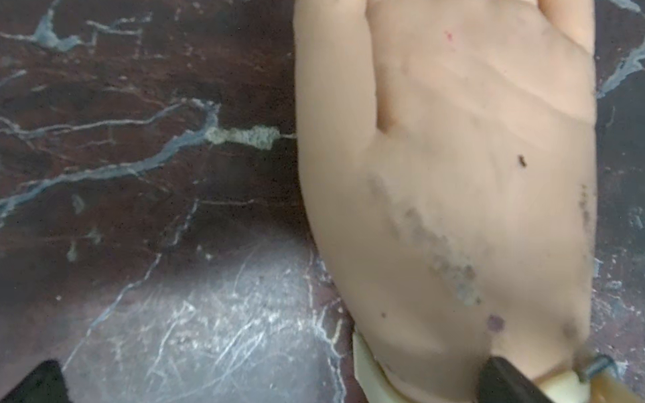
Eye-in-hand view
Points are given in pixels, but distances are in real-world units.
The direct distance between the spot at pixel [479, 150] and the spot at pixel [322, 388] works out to 87 millimetres.
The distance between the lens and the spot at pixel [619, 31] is 161 millimetres.
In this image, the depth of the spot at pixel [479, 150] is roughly 107 millimetres.
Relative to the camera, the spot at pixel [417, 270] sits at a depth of 108 millimetres.
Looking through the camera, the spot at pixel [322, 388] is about 153 millimetres away.
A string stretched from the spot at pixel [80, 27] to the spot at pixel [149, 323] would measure 77 millimetres.
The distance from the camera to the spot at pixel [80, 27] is 100 millimetres.
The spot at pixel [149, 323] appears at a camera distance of 127 millimetres.
